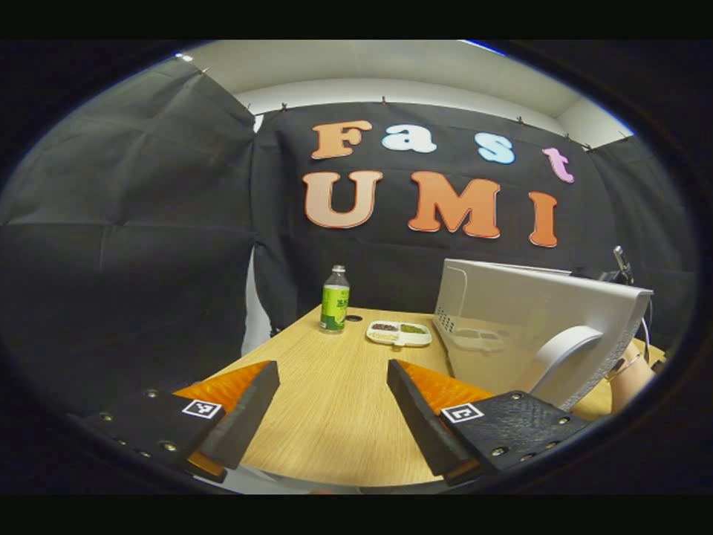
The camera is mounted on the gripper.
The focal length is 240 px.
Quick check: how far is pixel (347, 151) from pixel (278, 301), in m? about 0.854 m
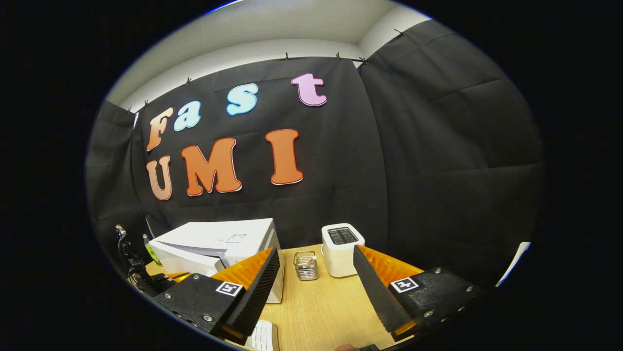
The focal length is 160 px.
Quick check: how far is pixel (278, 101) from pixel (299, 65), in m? about 0.374 m
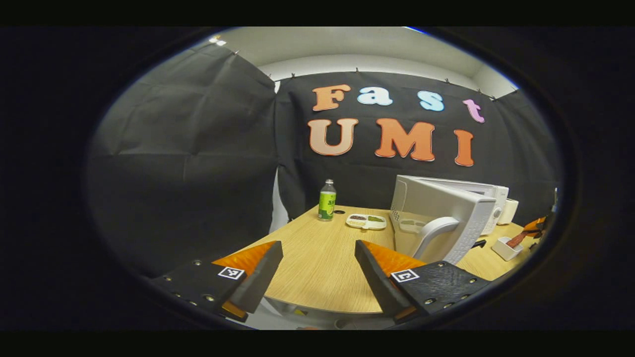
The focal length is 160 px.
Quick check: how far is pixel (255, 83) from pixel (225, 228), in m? about 1.124 m
